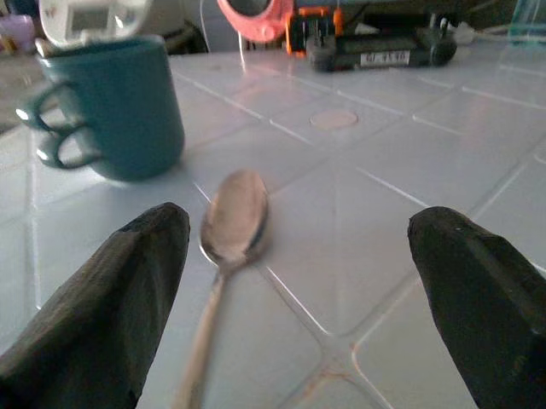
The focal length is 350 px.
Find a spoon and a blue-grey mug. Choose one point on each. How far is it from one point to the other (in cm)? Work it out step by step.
Spoon: pixel (235, 216), depth ≈ 19.9 cm
Blue-grey mug: pixel (113, 89), depth ≈ 20.8 cm
Offset across the image ≈ 10.8 cm
Depth offset = 20.8 − 19.9 = 0.9 cm
Straight-line distance = √(offset across the image² + depth offset²) = √(10.8² + 0.9²) = 10.8 cm
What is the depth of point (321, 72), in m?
0.471
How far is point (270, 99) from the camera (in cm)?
39.9
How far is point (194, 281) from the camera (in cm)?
16.7
